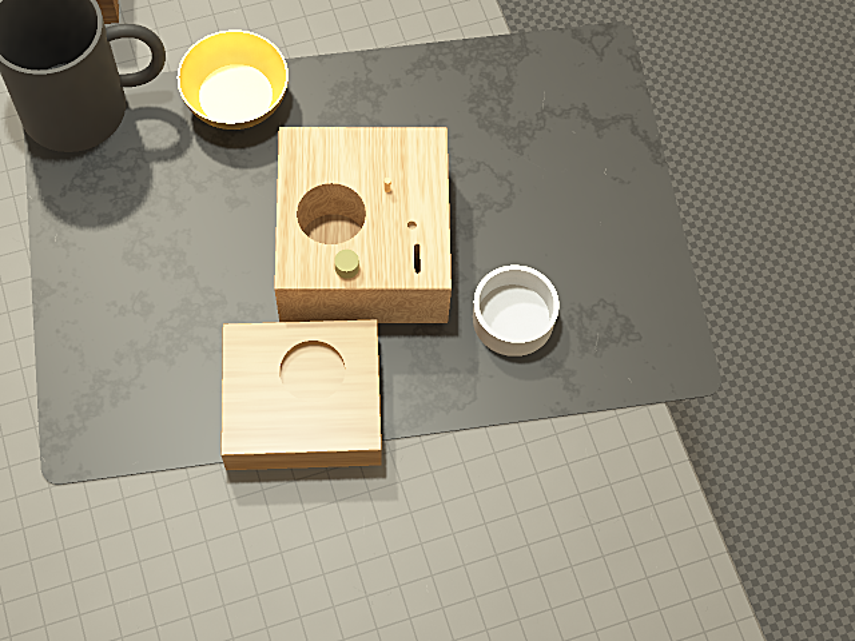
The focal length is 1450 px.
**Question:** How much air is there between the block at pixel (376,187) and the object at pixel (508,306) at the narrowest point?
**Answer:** 17 millimeters

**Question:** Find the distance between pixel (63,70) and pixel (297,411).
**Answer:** 278 millimeters

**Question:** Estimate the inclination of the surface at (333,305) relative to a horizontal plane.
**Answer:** 90°

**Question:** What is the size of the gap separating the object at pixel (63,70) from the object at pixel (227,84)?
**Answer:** 11 millimeters

